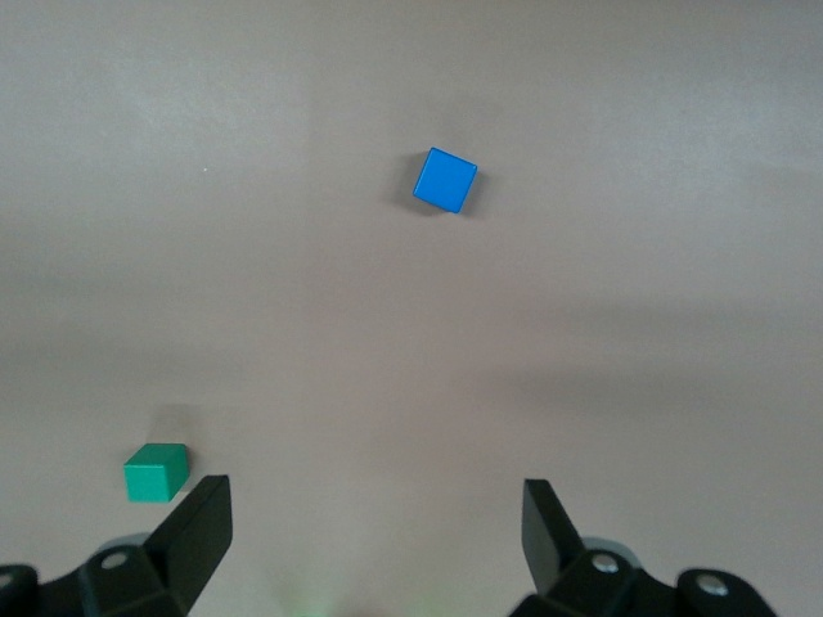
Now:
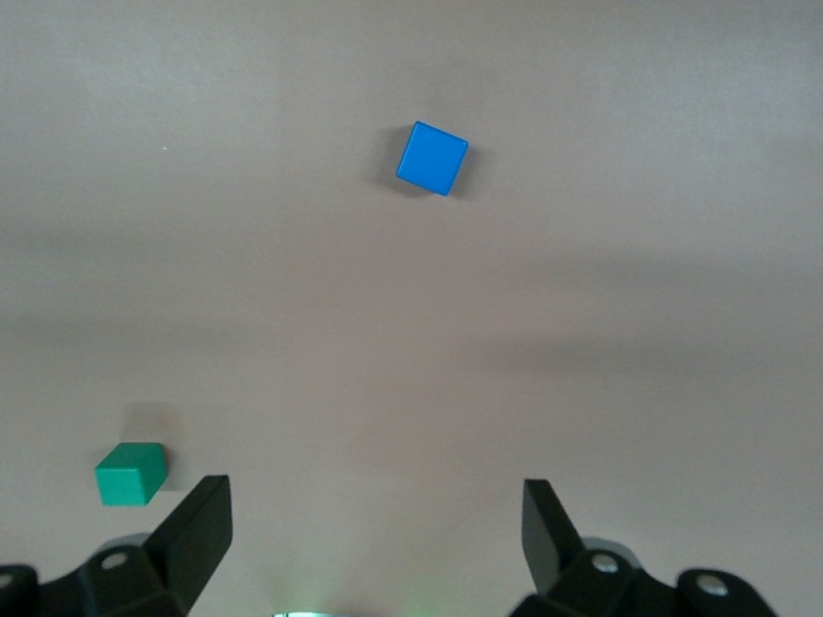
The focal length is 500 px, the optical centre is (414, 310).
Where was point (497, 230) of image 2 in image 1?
[502, 247]
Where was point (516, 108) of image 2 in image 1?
[520, 138]
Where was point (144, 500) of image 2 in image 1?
[168, 497]
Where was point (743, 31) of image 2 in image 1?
[719, 74]
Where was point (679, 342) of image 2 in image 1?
[672, 353]
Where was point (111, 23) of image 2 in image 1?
[165, 62]
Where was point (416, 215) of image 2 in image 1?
[429, 232]
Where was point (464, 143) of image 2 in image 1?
[474, 167]
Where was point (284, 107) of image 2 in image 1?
[313, 134]
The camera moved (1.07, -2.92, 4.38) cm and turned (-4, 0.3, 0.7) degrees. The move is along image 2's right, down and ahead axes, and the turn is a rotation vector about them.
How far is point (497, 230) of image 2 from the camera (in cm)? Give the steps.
Same point in image 1: (502, 247)
Lens distortion: small
With the camera's turn undone = (502, 247) rotated by (4, -0.3, -0.7) degrees = (499, 210)
Shift in y = 210 − 230 = -20 px
Pixels from centre = 210 − 310 = -100 px
Depth = (focal length × move down − pixels from centre × move ahead) / shift = (500 × (-2.92) − (-100) × 4.38) / (-20) = (-1460 − (-438)) / (-20) = -1022 / (-20) = 51.1 cm
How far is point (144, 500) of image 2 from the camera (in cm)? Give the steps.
Same point in image 1: (168, 497)
Lens distortion: small
With the camera's turn undone = (168, 497) rotated by (4, -0.3, -0.7) degrees = (173, 461)
Shift in y = 461 − 500 = -39 px
Pixels from centre = 461 − 310 = 151 px
Depth = (focal length × move down − pixels from centre × move ahead) / shift = (500 × (-2.92) − 151 × 4.38) / (-39) = (-1460 − 661.38) / (-39) = -2121.38 / (-39) = 54.4 cm
